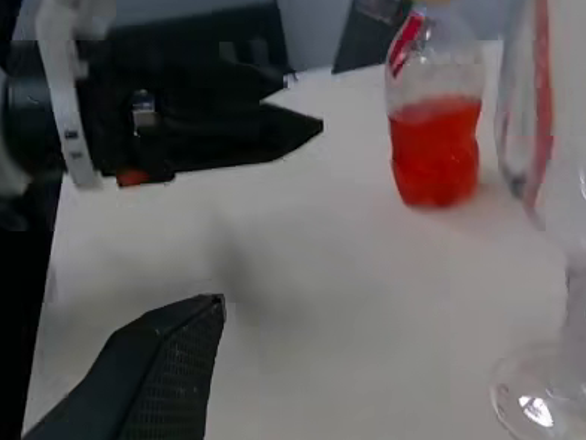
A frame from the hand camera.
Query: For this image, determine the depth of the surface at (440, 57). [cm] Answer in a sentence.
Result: The distance from the camera to the surface at (440, 57) is 36 cm.
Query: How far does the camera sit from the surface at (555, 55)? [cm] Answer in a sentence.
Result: The photo places the surface at (555, 55) at a depth of 16 cm.
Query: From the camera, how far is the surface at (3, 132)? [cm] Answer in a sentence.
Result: From the viewpoint of this photo, the surface at (3, 132) is 29 cm away.
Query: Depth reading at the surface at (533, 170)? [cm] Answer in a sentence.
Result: The photo places the surface at (533, 170) at a depth of 18 cm.
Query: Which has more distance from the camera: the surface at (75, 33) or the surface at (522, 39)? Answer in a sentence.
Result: Looking at the surface at (522, 39) and the surface at (75, 33), the one further back is the surface at (75, 33).
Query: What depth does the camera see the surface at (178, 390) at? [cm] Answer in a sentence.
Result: The range from the camera to the surface at (178, 390) is 8 cm.
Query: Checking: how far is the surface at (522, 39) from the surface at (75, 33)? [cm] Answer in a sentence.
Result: distance from the surface at (522, 39) to the surface at (75, 33) is roughly 20 cm
